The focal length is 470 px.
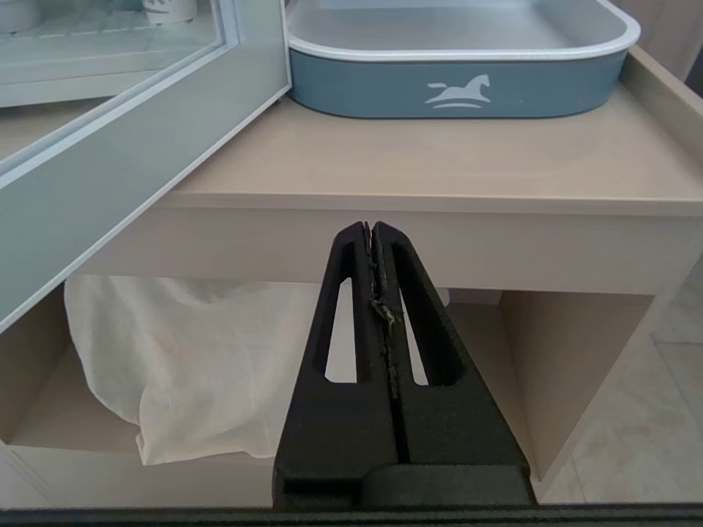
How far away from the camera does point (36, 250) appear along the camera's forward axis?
24.1 centimetres

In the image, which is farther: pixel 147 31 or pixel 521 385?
pixel 521 385

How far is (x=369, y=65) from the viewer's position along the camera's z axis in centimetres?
40.8

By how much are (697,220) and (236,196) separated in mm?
354

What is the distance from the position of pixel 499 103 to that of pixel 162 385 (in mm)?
597

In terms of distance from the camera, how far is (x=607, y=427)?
116.8 centimetres

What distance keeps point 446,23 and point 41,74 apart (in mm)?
490

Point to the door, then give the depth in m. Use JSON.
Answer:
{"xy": [6, 241], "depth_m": 0.225}

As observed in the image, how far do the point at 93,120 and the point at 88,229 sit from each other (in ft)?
0.21

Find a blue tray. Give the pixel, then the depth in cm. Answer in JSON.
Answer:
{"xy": [457, 65], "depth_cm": 40.5}

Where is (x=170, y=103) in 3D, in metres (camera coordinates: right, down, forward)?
(-0.124, -0.110, 0.316)

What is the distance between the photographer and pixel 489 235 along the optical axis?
378 mm

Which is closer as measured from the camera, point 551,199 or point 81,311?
point 551,199

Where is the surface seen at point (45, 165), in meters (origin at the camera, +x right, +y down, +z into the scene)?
(-0.161, -0.052, 0.238)

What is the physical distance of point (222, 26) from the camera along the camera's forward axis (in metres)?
0.36

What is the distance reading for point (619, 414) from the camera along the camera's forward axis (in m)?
1.19

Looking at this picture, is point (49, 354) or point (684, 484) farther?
point (684, 484)

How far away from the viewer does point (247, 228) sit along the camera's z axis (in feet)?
1.25

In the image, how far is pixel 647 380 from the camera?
1.26 metres
